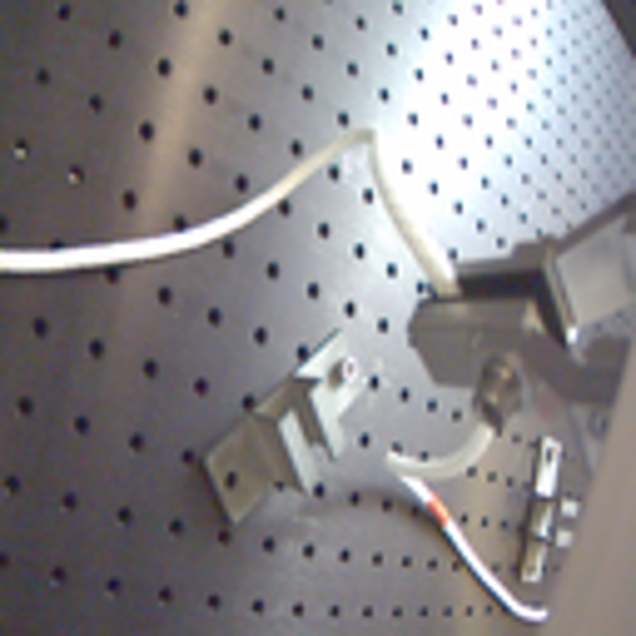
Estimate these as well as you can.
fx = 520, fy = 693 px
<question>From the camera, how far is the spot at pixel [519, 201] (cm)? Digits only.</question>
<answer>37.4</answer>
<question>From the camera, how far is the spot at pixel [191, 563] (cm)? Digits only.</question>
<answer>22.4</answer>
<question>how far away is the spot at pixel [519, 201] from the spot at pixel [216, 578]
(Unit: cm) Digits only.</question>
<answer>29.3</answer>
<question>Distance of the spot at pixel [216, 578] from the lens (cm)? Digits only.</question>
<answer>23.2</answer>
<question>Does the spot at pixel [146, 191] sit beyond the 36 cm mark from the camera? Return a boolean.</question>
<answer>False</answer>
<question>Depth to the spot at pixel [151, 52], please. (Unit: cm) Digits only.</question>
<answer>21.4</answer>
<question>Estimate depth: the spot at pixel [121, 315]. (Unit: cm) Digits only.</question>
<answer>20.8</answer>
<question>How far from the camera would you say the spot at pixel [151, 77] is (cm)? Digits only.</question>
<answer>21.5</answer>
